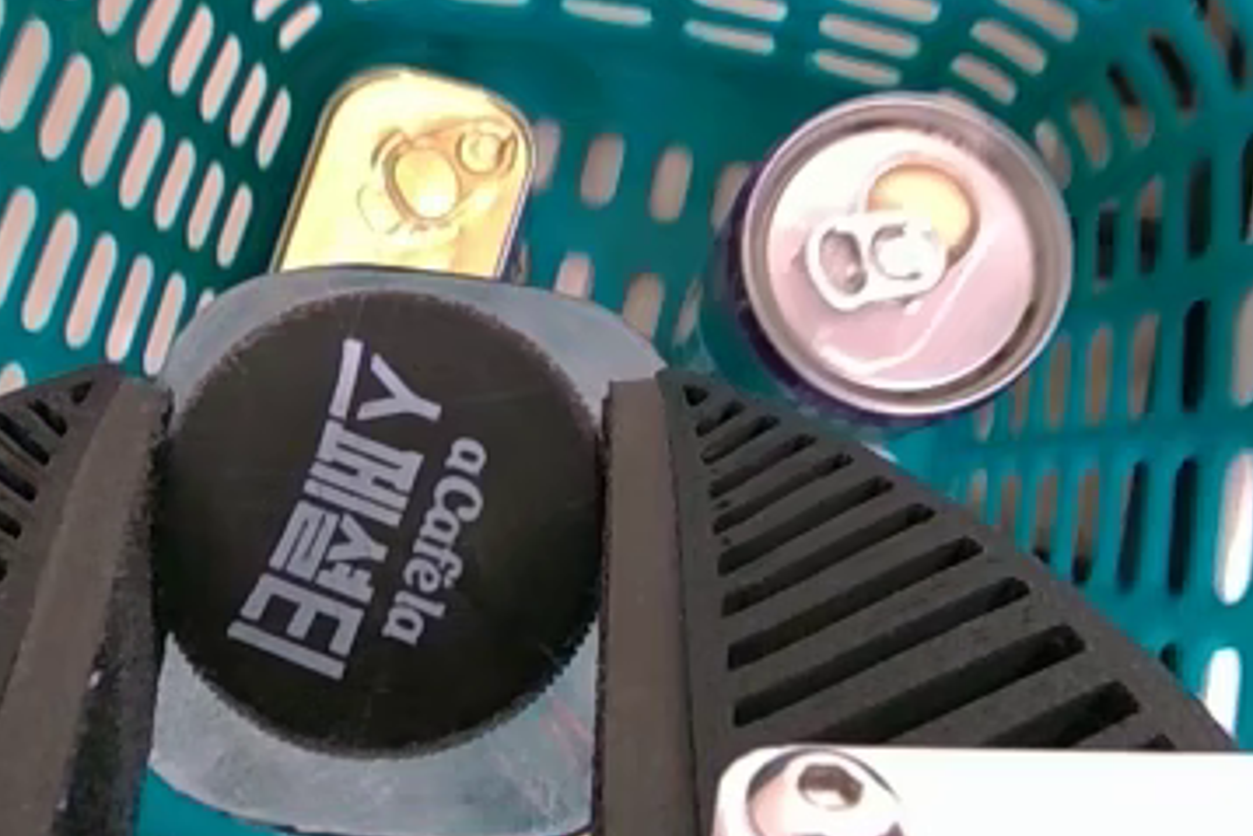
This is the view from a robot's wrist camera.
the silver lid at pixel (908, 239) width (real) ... 5.5 centimeters
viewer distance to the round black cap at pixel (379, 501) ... 11.3 centimeters
